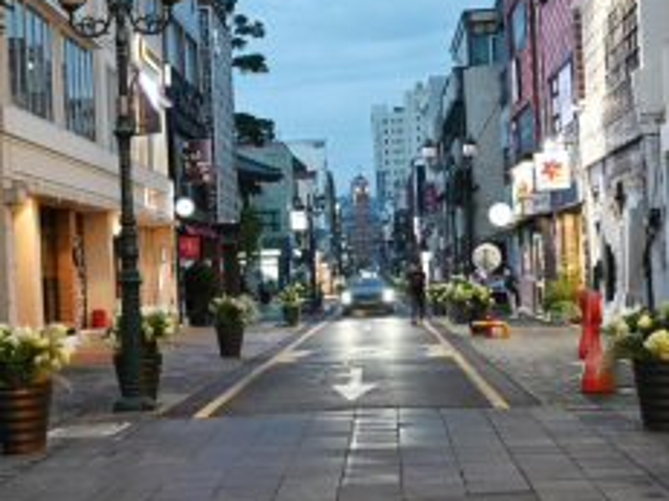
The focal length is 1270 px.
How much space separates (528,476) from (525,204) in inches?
1431

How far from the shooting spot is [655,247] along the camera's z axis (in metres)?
26.5

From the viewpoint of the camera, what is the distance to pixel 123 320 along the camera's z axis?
1589 centimetres

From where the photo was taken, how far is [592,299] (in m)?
16.7

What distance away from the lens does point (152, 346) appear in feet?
54.0

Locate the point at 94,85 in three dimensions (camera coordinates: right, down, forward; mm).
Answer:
(-6756, -4632, 35395)

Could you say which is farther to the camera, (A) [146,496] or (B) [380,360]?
(B) [380,360]

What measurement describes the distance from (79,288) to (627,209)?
52.9 ft

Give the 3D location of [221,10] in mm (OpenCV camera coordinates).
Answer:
(-6266, -13279, 69906)

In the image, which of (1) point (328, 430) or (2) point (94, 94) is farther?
(2) point (94, 94)

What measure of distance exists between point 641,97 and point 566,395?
1142cm

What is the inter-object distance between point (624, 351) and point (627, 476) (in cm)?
282

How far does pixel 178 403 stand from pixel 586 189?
21265 millimetres

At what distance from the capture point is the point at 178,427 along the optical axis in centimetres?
1378

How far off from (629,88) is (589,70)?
7027 millimetres

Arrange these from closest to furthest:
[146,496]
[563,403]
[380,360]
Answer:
[146,496], [563,403], [380,360]

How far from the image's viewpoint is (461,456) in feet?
35.8

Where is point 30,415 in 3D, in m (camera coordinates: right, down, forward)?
(-2.87, 1.55, 11.92)

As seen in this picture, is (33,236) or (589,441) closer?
(589,441)

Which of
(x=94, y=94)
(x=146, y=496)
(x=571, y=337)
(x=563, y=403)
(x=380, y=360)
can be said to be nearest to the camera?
(x=146, y=496)

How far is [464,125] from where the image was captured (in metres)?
73.2

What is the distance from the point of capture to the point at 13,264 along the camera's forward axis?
87.4 feet

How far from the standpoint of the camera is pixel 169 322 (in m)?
16.9
